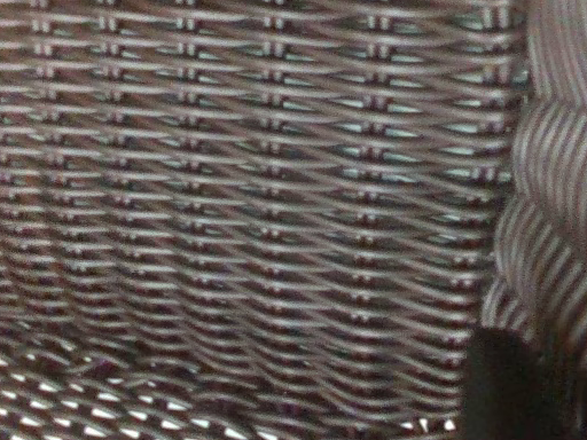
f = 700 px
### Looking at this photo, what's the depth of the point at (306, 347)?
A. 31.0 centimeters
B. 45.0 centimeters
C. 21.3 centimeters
C

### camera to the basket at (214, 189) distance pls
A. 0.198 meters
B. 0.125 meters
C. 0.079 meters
A

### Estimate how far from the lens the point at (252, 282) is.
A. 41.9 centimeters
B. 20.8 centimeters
B

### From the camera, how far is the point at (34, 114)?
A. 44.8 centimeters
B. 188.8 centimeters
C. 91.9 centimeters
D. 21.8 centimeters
D

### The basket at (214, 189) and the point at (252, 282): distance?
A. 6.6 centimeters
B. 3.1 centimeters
B

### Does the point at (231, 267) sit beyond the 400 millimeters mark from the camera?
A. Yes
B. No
B

